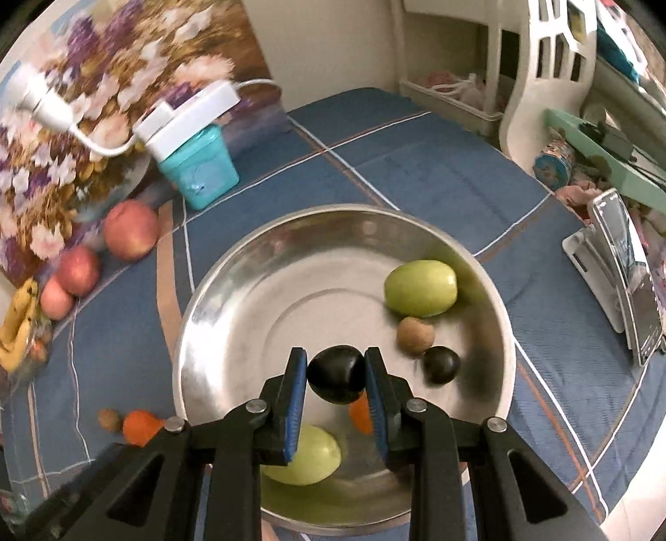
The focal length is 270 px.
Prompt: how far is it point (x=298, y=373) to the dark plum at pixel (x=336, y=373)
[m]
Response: Estimated: 0.018 m.

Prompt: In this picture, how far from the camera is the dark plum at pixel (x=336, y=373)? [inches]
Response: Estimated at 4.1 in.

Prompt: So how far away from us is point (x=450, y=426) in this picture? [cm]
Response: 6.2 cm from the camera.

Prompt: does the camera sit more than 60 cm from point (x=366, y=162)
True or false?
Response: false

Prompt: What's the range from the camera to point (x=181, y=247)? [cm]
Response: Approximately 27.0 cm.

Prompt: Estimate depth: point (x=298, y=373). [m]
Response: Maybe 0.096 m.

